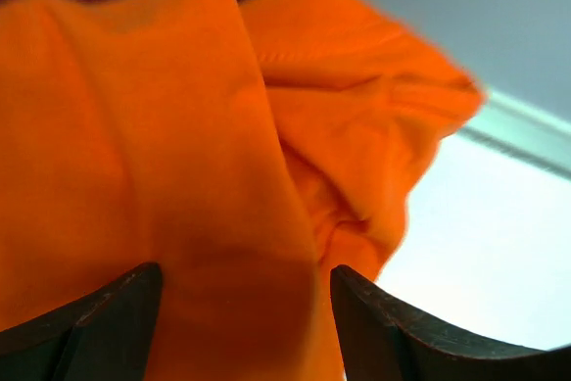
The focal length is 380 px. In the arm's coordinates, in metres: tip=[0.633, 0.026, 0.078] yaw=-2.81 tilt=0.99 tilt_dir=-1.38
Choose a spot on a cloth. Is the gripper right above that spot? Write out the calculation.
Cloth: at (243, 146)
Spot straight below the gripper: (245, 269)
Error right in the image ≈ -0.002 m
Error up in the image ≈ 0.047 m
Image right, in the arm's axes = (cos(yaw), sin(yaw)) = (cos(-2.81), sin(-2.81)) = (-0.946, -0.326)
Image up, in the arm's axes = (-sin(yaw), cos(yaw)) = (0.326, -0.946)
Move = error right × image right + error up × image up = -0.002 × (-0.946, -0.326) + 0.047 × (0.326, -0.946) = (0.017, -0.044) m
Target = tip + move = (0.633, 0.026) + (0.017, -0.044) = (0.650, -0.018) m
Distance to move = √(0.017² + (-0.044)²) = 0.047 m
Lined up (within 0.02 m)? 0.047 ≥ 0.02, so no
